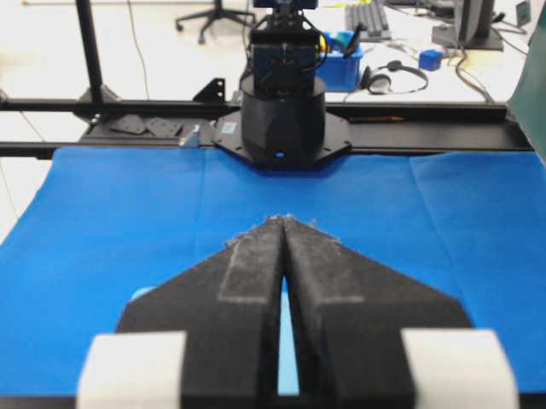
Is the surface at (199, 101) more distant from the camera than 40 cm?
yep
what depth is the surface at (450, 350) at
7.6 cm
depth of the surface at (376, 229)
63.6 cm
